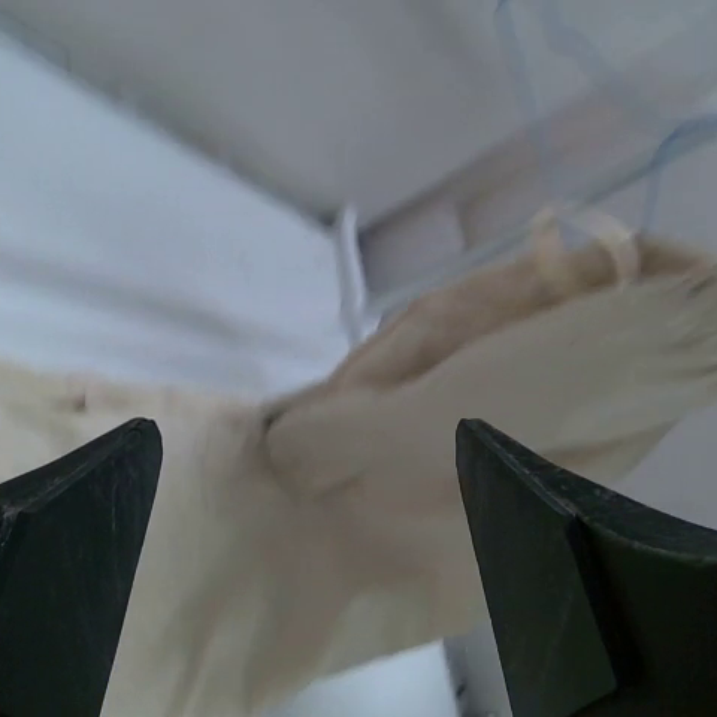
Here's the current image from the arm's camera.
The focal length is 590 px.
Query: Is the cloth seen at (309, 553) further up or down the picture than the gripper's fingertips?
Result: down
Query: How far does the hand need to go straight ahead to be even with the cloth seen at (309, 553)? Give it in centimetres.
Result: 10.8 cm
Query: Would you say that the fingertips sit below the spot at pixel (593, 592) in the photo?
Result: no
